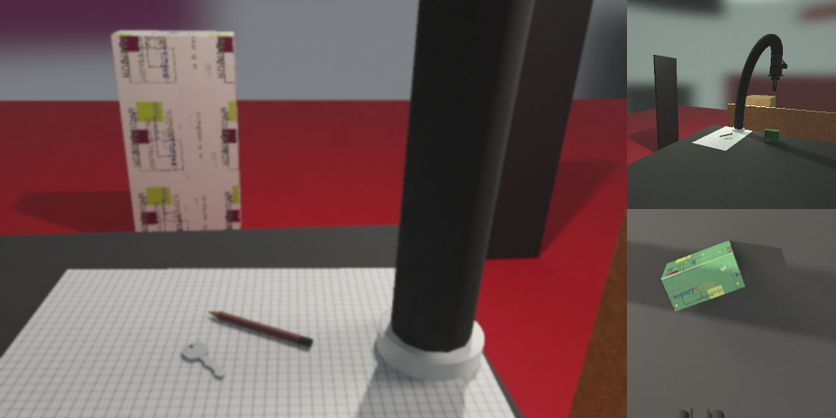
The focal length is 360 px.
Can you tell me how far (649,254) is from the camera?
1.498 ft

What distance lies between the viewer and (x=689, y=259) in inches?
17.14

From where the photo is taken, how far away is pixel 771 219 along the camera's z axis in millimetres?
452

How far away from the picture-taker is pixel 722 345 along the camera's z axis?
51.2 centimetres

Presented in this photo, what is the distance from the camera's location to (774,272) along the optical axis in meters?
0.478

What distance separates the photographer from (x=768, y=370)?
532 mm

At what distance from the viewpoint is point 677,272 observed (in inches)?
15.68
